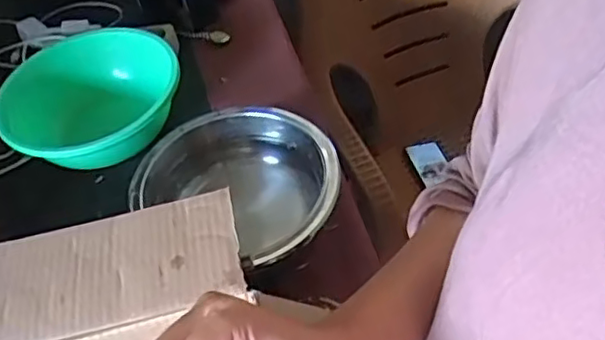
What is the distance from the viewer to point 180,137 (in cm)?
74.3

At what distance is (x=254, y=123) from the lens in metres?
0.75

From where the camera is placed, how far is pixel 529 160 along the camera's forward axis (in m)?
0.27

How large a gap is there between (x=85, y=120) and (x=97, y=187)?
0.14 meters

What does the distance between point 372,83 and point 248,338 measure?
1126 mm

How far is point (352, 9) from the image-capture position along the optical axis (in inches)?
51.25

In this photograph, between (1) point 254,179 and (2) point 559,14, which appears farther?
(1) point 254,179

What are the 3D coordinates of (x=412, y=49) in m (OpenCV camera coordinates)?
(0.236, -0.259, 1.354)

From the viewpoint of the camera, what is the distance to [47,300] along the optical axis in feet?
1.79

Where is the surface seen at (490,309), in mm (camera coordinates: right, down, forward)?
(82, 61, 272)

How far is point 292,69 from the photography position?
90.3cm

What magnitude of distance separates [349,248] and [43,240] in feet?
1.04

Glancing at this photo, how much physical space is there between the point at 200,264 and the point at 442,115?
0.91m

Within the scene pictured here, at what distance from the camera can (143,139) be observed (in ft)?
2.57

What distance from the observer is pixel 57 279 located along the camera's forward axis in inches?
21.95

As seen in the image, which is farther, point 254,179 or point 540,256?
point 254,179

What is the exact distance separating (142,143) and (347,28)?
0.64 meters

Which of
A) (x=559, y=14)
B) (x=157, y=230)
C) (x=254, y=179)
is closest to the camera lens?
(x=559, y=14)

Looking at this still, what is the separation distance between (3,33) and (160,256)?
70.6 cm

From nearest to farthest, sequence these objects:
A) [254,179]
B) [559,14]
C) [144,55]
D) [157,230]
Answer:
[559,14] → [157,230] → [254,179] → [144,55]

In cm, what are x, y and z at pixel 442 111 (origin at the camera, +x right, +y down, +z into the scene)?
(30.3, -12.7, 136.3)

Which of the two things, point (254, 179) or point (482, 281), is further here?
point (254, 179)

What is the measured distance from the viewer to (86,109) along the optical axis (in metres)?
0.89
